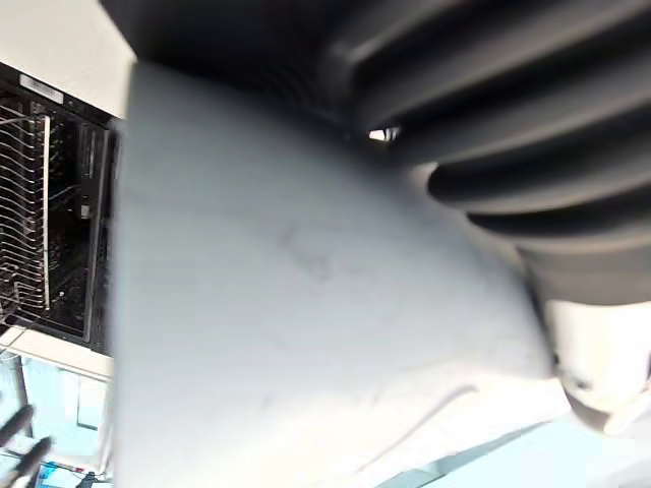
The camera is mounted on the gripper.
How far from point <527, 22> is point <547, 268>, in metres?
0.055 m
How far from point <560, 283> is point <391, 270>, in metres?
0.044 m
How far from point <257, 110> is point <345, 233>, in metres?
0.030 m
Distance of point <391, 270> from the lens, in metres?
0.069 m
Does point <527, 22> lie farther from the camera than point <345, 233>? Write 1 for yes and 0 for no.
0
What is the depth value of point <510, 313>, in metres?
0.084 m
